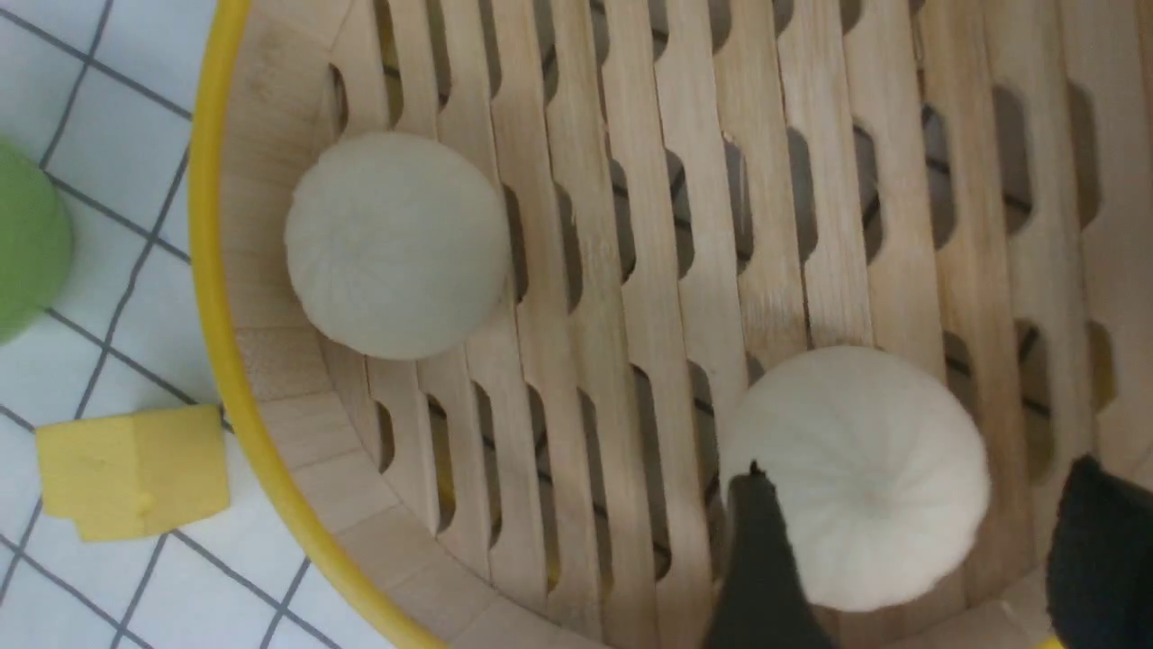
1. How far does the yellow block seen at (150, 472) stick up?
38mm.
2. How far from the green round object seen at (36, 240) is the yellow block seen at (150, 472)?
80mm.
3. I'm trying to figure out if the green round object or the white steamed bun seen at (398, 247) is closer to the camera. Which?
The white steamed bun.
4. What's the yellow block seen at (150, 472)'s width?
34mm.
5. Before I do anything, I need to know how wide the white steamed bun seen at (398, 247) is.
49mm.
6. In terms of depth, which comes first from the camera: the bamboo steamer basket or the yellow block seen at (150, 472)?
The bamboo steamer basket.
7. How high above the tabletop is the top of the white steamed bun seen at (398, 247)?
69mm.
